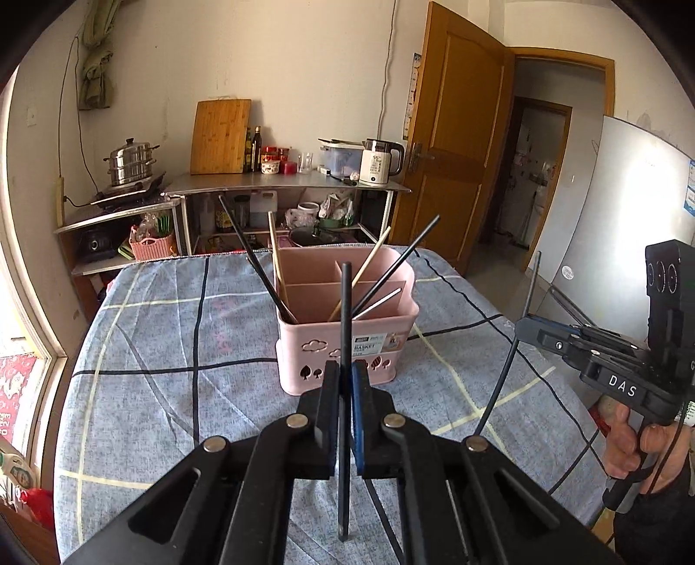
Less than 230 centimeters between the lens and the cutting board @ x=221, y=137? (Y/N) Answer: Y
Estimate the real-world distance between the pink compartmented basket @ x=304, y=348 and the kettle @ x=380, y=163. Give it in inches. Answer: About 46.1 inches, straight-line.
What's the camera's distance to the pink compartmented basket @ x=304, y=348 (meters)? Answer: Estimated at 0.260 meters.
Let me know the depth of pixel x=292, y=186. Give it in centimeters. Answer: It's roughly 110.1 centimeters from the lens.
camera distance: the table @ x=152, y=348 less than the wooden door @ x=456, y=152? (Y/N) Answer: Y
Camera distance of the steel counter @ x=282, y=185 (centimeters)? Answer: The depth is 108.8 centimeters.
